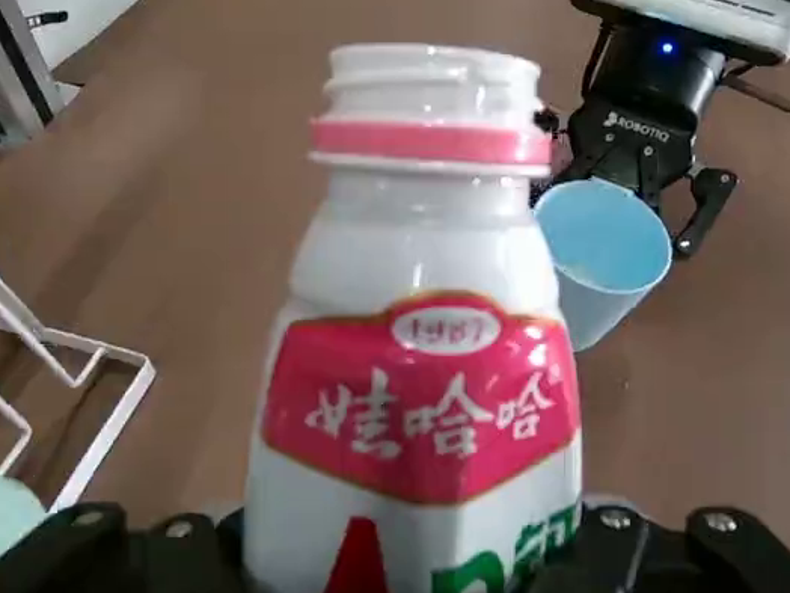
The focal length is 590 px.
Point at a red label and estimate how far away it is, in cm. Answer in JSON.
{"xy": [425, 402], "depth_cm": 7.5}
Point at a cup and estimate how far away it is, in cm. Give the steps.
Pixel: (609, 243)
Edge pixels: (590, 180), (626, 314)
Size in the image = sqrt((626 - 590)**2 + (314 - 180)**2) = 139 px
Physical size ~ 7.9 cm
Depth = focal length * physical size / size in the image = 590 * 7.9 / 139 = 33.5 cm
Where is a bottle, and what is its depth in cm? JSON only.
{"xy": [415, 479], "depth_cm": 7.6}
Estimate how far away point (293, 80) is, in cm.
46.8
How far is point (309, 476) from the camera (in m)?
0.08
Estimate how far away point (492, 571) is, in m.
0.08
